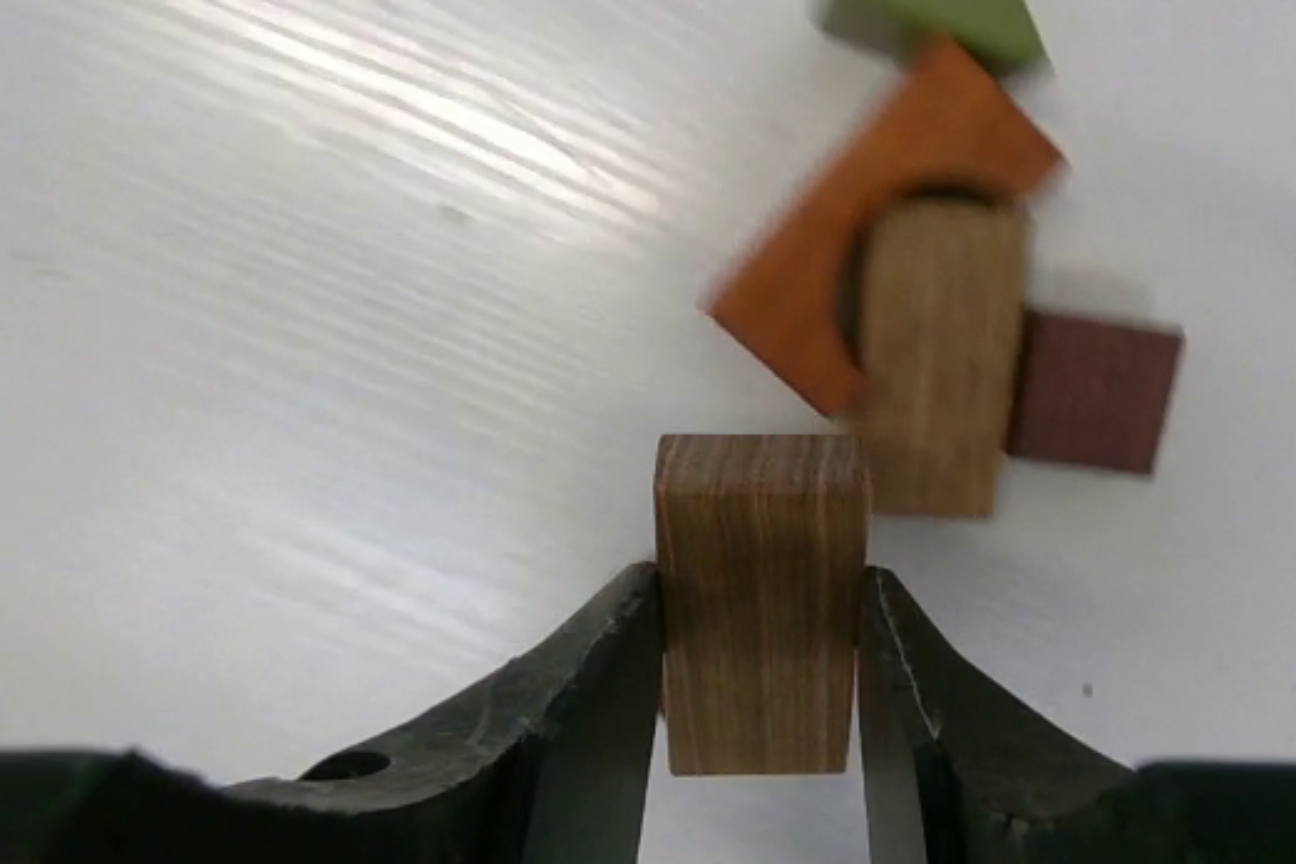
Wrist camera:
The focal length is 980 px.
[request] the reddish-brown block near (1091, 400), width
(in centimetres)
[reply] 3.1 cm
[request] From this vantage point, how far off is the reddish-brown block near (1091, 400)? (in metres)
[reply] 0.189 m
